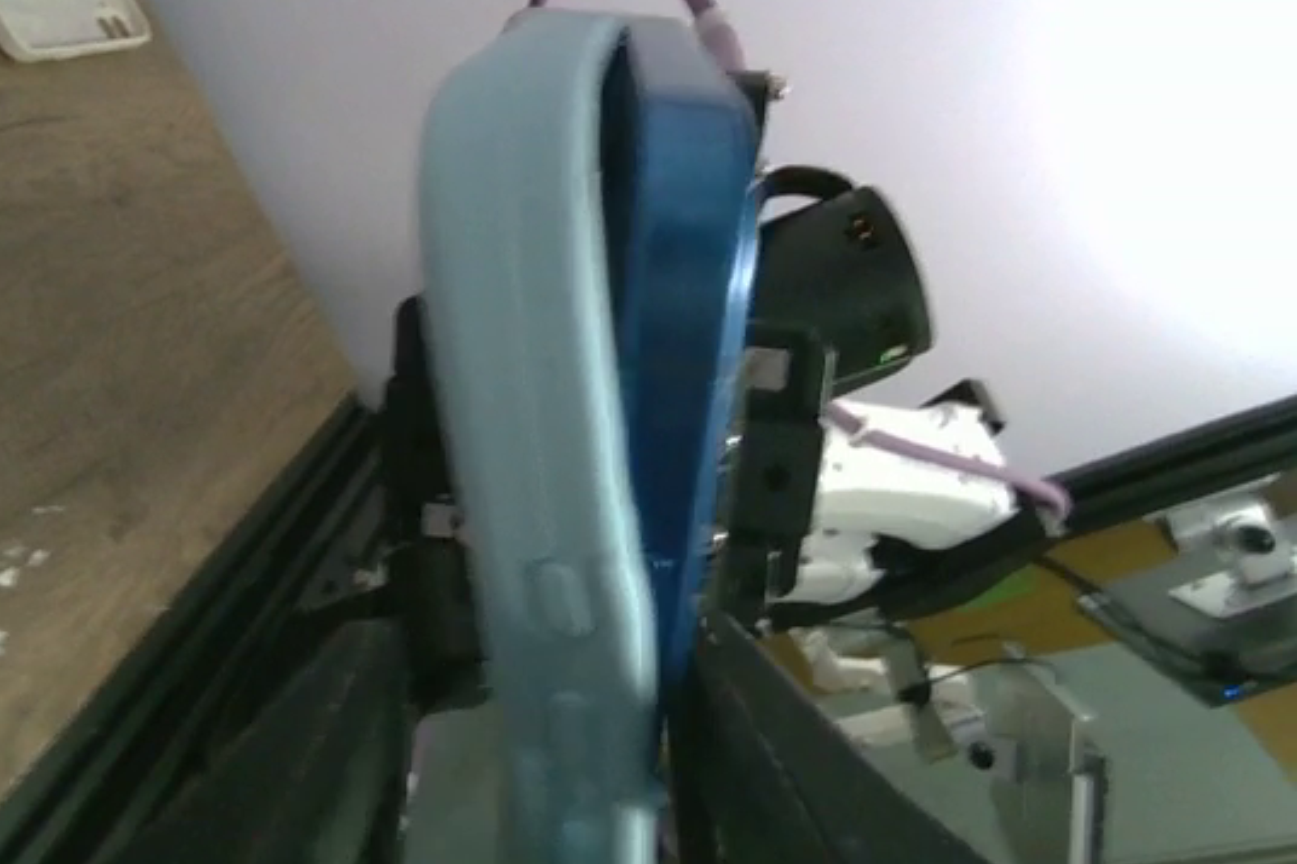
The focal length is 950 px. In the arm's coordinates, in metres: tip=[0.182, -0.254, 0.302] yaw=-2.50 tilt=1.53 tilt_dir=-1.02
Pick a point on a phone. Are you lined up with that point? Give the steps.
Phone: pixel (698, 318)
Spot straight below the gripper: left of the picture
Gap right in the picture ≈ -0.034 m, ignoring height (the point only appears right of the landing spot because of the viewpoint)
Gap up in the picture ≈ -0.006 m
Picture right, in the arm's axes = (cos(yaw), sin(yaw)) = (cos(-2.50), sin(-2.50)) = (-0.801, -0.598)
Picture up, in the arm's axes = (-sin(yaw), cos(yaw)) = (0.598, -0.801)
Move = gap right × picture right + gap up × picture up = -0.034 × (-0.801, -0.598) + (-0.006) × (0.598, -0.801) = (0.024, 0.025) m
New position = tip + move = (0.182, -0.254) + (0.024, 0.025) = (0.206, -0.229) m
Distance to move = √(0.024² + 0.025²) = 0.035 m
Lined up (within 0.02 m)? 0.035 ≥ 0.02, so no
